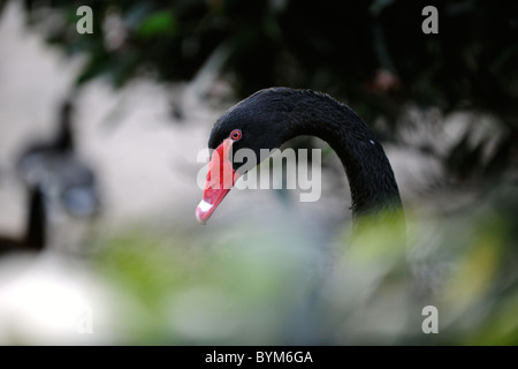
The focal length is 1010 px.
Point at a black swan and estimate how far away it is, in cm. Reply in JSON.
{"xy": [292, 122], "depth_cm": 86.6}
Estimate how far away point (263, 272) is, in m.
0.61
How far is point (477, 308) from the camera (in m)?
0.61
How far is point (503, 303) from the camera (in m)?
0.60
